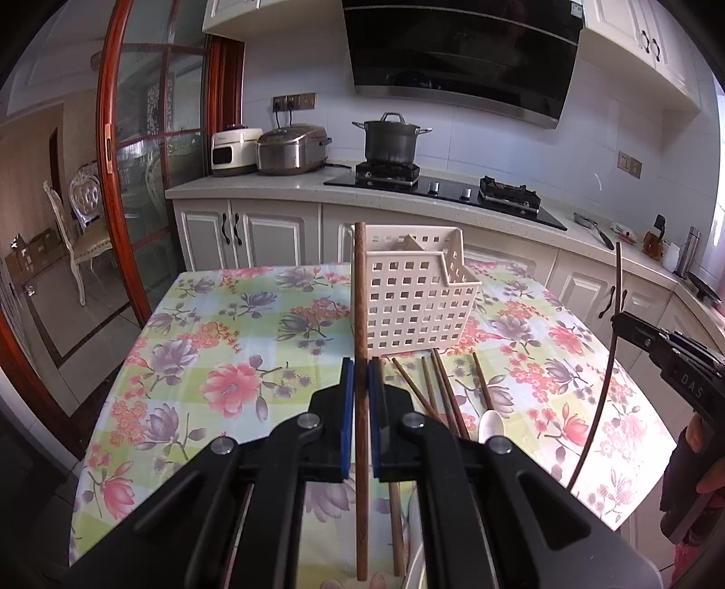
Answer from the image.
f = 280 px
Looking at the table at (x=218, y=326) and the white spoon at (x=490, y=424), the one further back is the table.
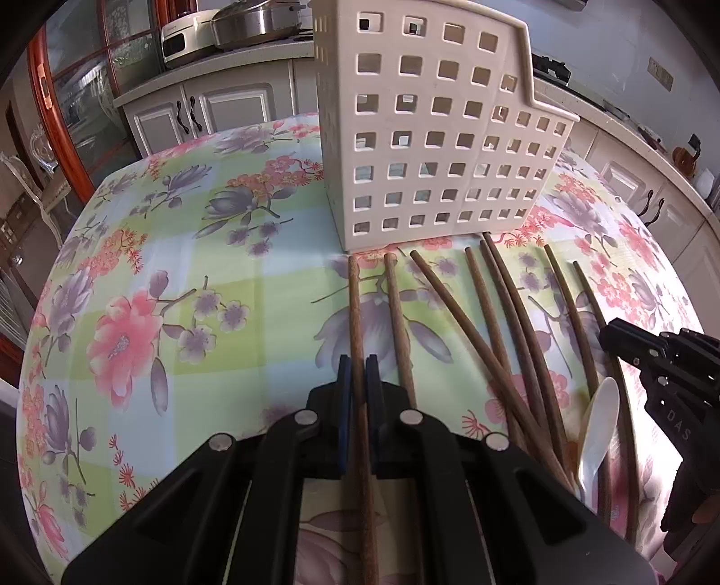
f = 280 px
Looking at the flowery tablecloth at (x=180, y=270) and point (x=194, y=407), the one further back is the flowery tablecloth at (x=180, y=270).
